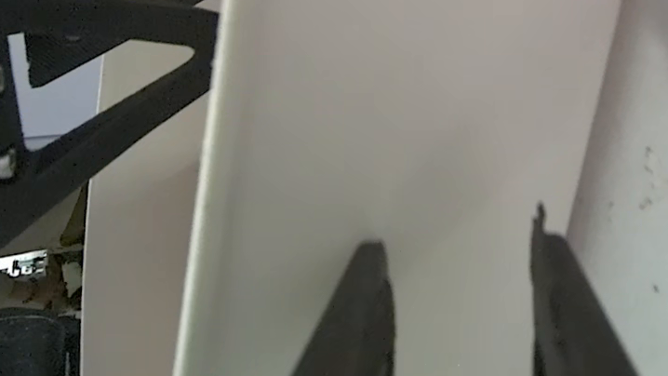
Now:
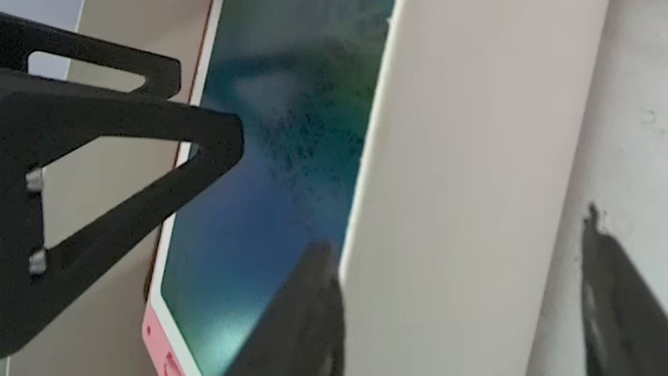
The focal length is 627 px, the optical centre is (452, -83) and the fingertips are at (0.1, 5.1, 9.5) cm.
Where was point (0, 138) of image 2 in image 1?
out of view
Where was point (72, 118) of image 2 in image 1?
[23, 15]
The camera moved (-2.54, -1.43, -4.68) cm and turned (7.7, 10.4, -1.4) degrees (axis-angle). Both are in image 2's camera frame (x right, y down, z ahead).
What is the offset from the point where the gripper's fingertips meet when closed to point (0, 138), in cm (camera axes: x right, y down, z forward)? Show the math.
In image 1: out of view, so can't triangulate
Depth ~ 16.3 cm
Right of the camera ~ -11.8 cm
Down from the camera ~ 5.4 cm
Offset = (right, down, depth) - fingertips = (-11.8, 5.4, 16.3) - (0.1, 5.1, 9.5) = (-11.9, 0.3, 6.8) cm
If I closed now, would that point be between the fingertips? no
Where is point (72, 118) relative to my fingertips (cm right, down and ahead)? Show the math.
In image 1: (23, 15)
Lens distortion: small
Corrected for the turn = (23, 15) rotated by (-7.7, -10.4, 1.4) degrees = (-194, 114)
Disparity in x = -194 - 72 = -266 px
Pixels from centre = -194 - 452 = -646 px
Depth = (focal length * move right - pixels from centre * move ahead) / disparity = (627 * (-2.54) - (-646) * (-4.68)) / (-266) = (-1592.58 - 3023.28) / (-266) = -4615.86 / (-266) = 17.4 cm
Right of the camera ~ -10.6 cm
Down from the camera ~ 5.2 cm
Offset = (right, down, depth) - fingertips = (-10.6, 5.2, 17.4) - (0.1, 5.1, 9.5) = (-10.7, 0.1, 7.9) cm
If I closed now, would that point be between the fingertips? no
